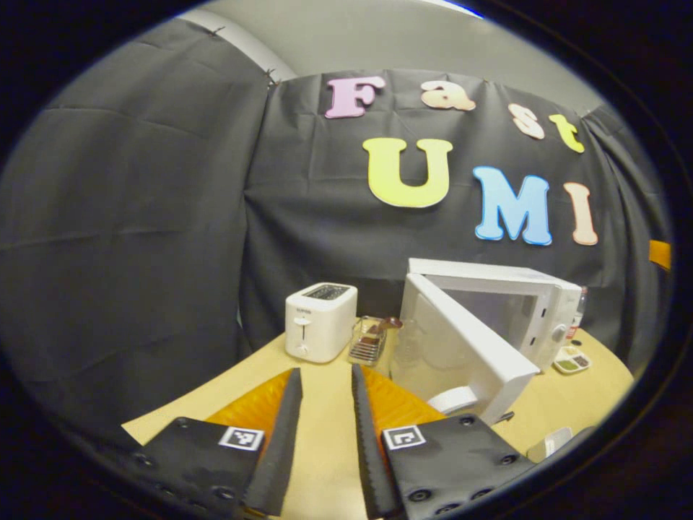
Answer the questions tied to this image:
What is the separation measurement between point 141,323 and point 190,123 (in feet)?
2.631

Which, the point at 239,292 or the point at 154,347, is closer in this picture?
the point at 154,347

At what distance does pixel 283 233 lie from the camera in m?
0.867

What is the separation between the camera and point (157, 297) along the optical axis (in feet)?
1.731

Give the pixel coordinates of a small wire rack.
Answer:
(367,339)

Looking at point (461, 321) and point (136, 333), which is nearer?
point (461, 321)

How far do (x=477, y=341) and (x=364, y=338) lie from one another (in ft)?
1.256

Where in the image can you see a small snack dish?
(573,359)

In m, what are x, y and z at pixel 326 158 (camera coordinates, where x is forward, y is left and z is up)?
(0.844, 0.072, 0.464)

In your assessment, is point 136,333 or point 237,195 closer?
point 136,333

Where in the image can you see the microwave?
(512,289)

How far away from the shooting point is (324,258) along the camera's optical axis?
2.771 ft

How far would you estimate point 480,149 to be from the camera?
2.363 feet

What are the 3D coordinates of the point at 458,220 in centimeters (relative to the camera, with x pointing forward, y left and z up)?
(76.4, -41.3, 16.3)

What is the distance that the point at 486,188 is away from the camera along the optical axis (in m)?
0.727

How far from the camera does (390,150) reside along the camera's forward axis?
0.793 m

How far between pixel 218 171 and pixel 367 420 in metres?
0.931

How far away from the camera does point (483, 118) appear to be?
0.693 meters

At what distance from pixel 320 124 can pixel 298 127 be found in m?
0.100

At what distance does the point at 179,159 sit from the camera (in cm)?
55.1

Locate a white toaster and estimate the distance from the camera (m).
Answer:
(320, 321), 0.479 m
